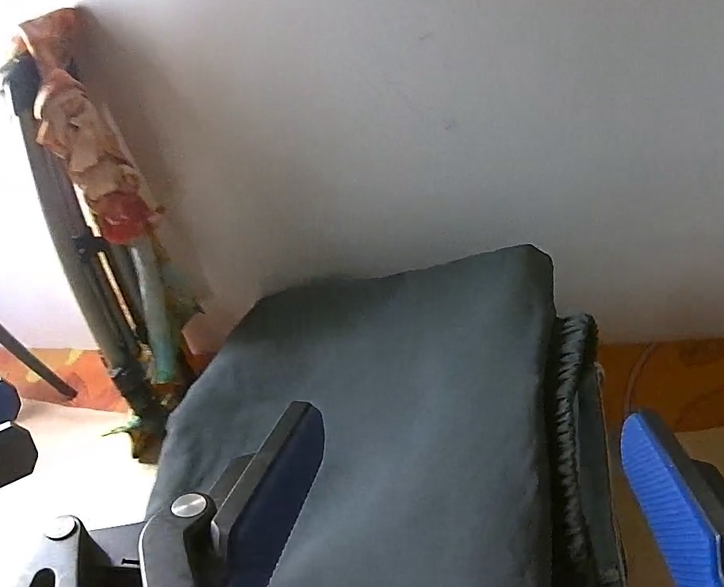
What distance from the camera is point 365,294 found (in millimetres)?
323

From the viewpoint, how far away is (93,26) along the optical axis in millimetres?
258

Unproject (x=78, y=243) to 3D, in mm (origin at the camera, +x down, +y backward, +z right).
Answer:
(-32, -304, -204)

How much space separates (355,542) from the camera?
0.197m

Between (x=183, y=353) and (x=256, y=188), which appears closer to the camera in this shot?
(x=256, y=188)

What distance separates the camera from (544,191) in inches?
10.72

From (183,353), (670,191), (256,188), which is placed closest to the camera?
(670,191)

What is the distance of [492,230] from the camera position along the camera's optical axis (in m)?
0.298

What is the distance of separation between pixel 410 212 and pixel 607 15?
167mm

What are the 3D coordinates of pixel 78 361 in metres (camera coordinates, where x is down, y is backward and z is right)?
(0.077, -0.476, -0.321)

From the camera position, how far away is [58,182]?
0.913 ft

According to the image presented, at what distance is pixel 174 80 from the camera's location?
10.85 inches

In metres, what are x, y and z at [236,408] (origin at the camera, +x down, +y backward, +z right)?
(0.066, -0.273, -0.075)

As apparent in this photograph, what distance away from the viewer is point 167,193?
0.335m

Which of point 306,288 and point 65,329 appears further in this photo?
point 65,329

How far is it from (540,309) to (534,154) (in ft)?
0.306

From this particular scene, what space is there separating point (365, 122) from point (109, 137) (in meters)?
0.178

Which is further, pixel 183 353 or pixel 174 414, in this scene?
pixel 183 353

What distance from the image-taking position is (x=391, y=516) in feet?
0.638

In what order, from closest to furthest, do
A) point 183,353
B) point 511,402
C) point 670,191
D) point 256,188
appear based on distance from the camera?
point 511,402
point 670,191
point 256,188
point 183,353

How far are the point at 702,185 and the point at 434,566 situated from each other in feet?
0.853

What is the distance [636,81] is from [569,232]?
4.22 inches

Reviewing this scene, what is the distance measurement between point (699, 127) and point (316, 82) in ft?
0.732
